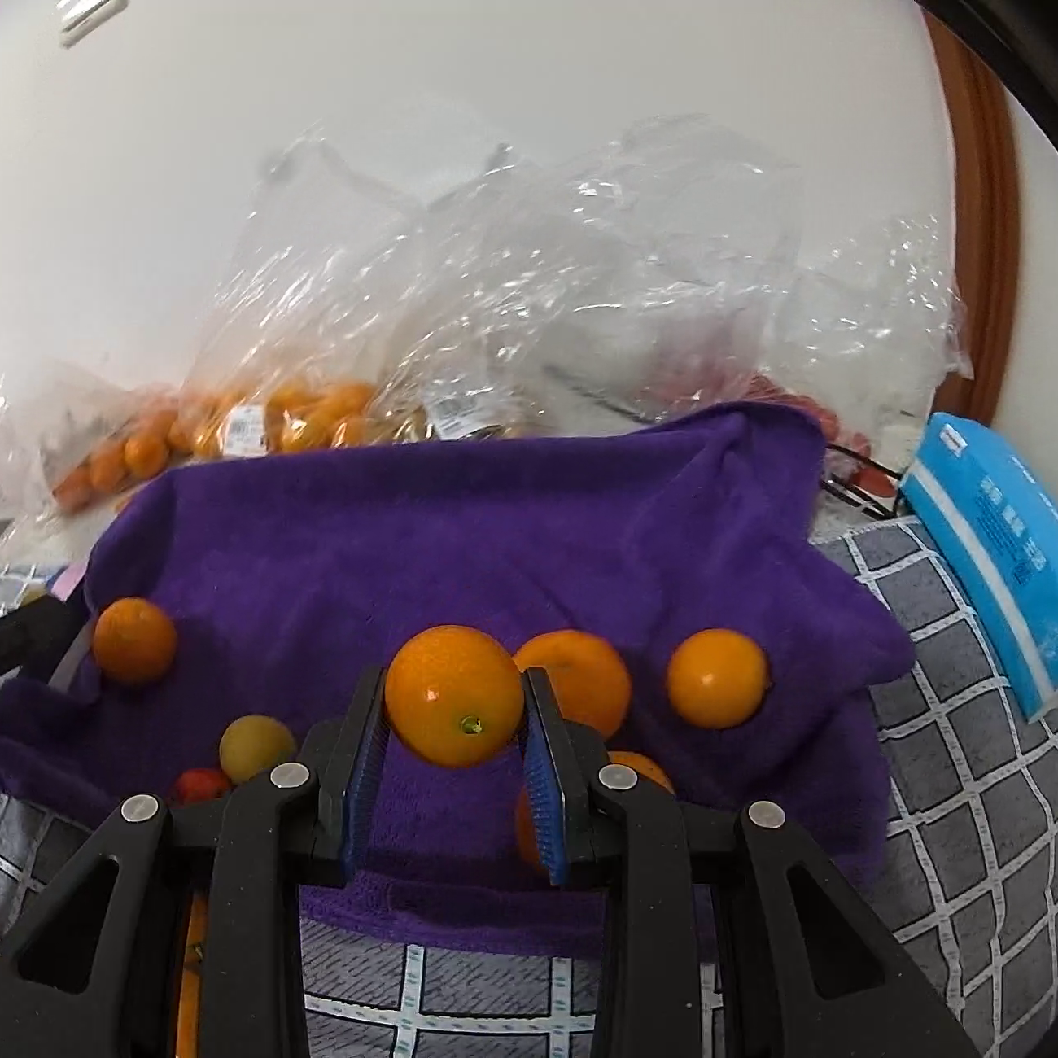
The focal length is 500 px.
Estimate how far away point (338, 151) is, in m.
0.273
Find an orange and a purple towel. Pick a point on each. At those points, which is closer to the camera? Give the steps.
Orange: pixel (455, 699), depth ≈ 9.8 cm
Purple towel: pixel (292, 570), depth ≈ 23.9 cm
Comparison: 9.8 < 23.9
Answer: orange
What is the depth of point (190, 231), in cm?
31.1
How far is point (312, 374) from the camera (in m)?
0.318
